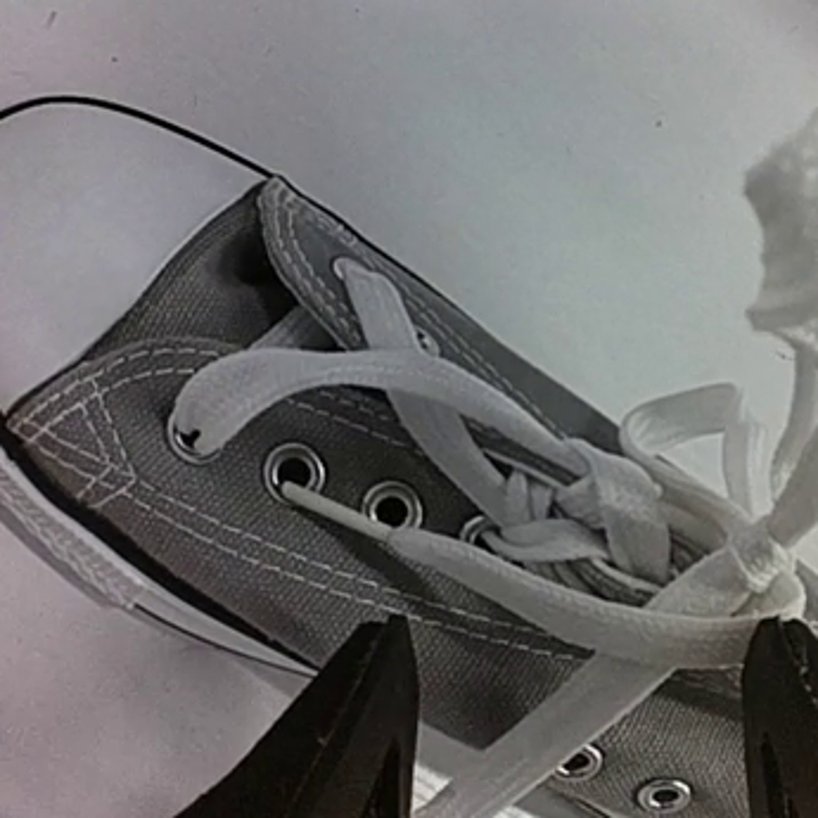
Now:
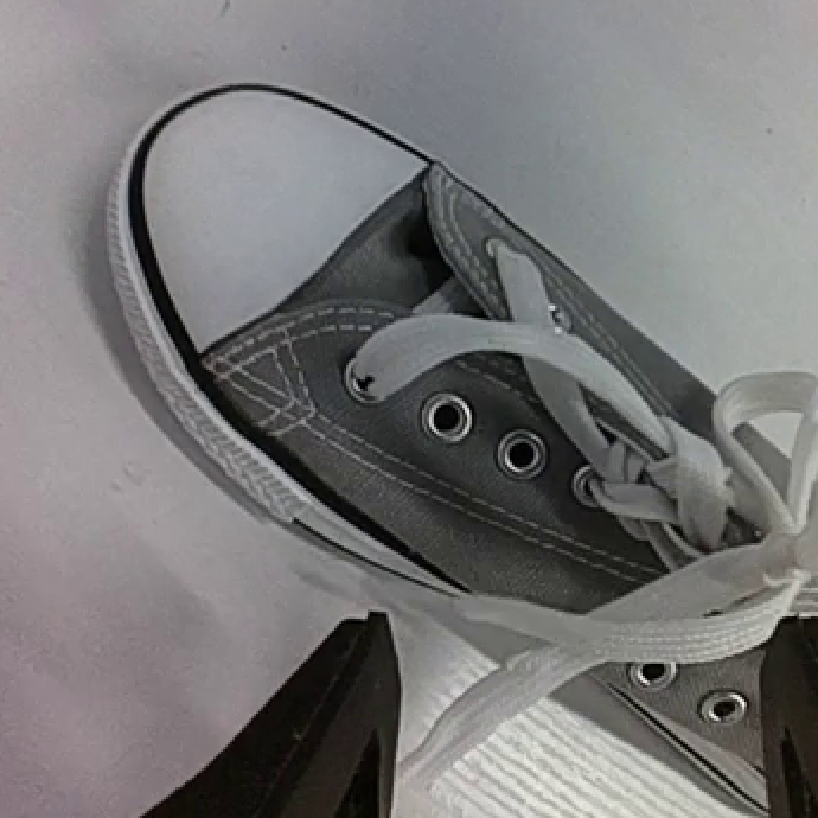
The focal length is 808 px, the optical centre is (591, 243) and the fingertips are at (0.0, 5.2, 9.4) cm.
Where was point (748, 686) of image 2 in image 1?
[690, 770]
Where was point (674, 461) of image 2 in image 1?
[590, 481]
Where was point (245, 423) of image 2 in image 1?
[62, 495]
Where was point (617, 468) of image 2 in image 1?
[519, 505]
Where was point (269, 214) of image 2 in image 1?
[73, 243]
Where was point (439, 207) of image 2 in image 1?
[275, 223]
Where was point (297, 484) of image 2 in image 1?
[129, 566]
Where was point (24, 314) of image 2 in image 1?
out of view
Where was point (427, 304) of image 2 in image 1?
[267, 338]
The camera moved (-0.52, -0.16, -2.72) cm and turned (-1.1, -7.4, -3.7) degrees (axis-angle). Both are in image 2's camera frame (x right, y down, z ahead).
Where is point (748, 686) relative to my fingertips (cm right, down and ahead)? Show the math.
Same point in image 1: (690, 770)
Lens distortion: too large to triangulate
Estimated depth ~ 13.8 cm
Right of the camera ~ 3.0 cm
Down from the camera ~ 8.5 cm
From the fingertips = (right, down, depth) - fingertips = (3.0, 8.5, 13.8) - (0.0, 5.2, 9.4) = (3.0, 3.3, 4.4) cm
Would closing now pinch that exact spot? no
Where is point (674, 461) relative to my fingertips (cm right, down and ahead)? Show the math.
Same point in image 1: (590, 481)
Lens distortion: small
With the camera's turn undone = (590, 481) rotated by (1.1, 7.4, 3.7) degrees = (680, 469)
Parallax in y = 469 - 461 = 8 px, too small to triangulate
Estimated depth ~ 13.8 cm
Right of the camera = (x - centre x) * depth / focal length = (674 - 591) * 13.8 / 808 = 1.4 cm
Down from the camera = (y - centre y) * depth / focal length = (461 - 243) * 13.8 / 808 = 3.7 cm
From the fingertips = (right, down, depth) - fingertips = (1.4, 3.7, 13.8) - (0.0, 5.2, 9.4) = (1.4, -1.5, 4.4) cm
Would closing now pinch that exact spot? no
